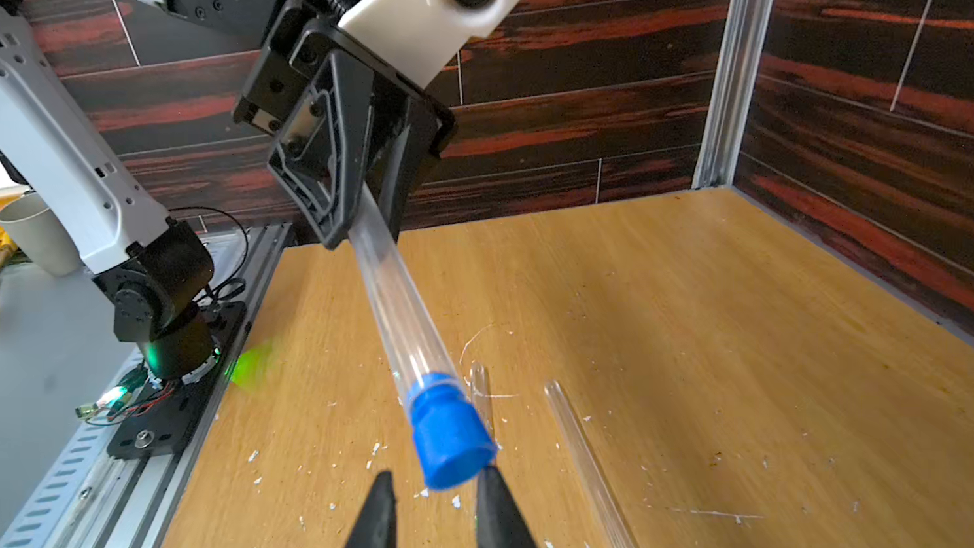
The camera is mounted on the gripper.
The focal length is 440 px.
Input: I want to know how far the stubby blue stopper at (451, 420) is from the camera. (Unit: m) Use a full sentence.
Output: The distance between the lens and the stubby blue stopper at (451, 420) is 0.099 m.
Input: Lateral offset, tool tip to the stubby blue stopper at (451, 420), in m? Use a full sentence.
Output: Taken left-right from the claw, the stubby blue stopper at (451, 420) is located 0.005 m right.
Input: wrist camera vertical offset from the tool axis to the stubby blue stopper at (451, 420)
(Unit: m) Use a full sentence.
Output: To line the gripper up with the stubby blue stopper at (451, 420) in its own frame, it must move 0.010 m up.
